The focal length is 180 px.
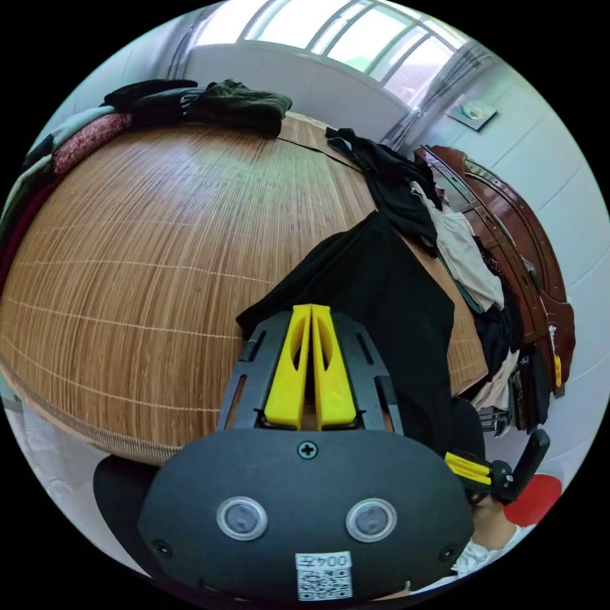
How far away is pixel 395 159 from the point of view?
53.8 centimetres

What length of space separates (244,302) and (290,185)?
0.29 metres

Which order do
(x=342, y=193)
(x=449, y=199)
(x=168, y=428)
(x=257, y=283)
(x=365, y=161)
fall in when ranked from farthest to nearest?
(x=449, y=199) > (x=365, y=161) > (x=342, y=193) > (x=257, y=283) > (x=168, y=428)

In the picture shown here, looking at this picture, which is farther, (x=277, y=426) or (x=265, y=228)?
(x=265, y=228)

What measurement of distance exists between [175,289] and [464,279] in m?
0.82

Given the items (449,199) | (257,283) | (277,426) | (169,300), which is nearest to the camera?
(277,426)

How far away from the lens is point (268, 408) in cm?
6.3

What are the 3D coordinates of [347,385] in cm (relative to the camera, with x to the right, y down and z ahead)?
(1.7, 3.2, 7.2)

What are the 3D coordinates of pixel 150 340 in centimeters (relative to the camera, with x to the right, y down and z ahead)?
(-15.0, 2.8, 13.1)

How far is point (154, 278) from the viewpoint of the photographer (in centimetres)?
15.2

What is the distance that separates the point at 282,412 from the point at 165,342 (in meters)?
0.15

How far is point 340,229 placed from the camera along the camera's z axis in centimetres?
32.4

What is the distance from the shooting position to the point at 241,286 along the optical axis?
0.639ft

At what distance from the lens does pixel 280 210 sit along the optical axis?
0.904 feet

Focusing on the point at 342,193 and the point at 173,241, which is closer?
the point at 173,241

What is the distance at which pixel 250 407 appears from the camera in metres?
0.06

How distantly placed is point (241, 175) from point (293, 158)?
0.722 ft

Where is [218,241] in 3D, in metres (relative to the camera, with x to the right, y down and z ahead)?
(-0.113, -0.090, 0.203)

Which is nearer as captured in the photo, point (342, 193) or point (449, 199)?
point (342, 193)

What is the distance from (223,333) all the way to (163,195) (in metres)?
0.25

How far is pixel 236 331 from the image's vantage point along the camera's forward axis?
0.570ft

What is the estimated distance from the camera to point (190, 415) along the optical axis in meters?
0.12

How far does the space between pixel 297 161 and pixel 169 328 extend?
1.676ft
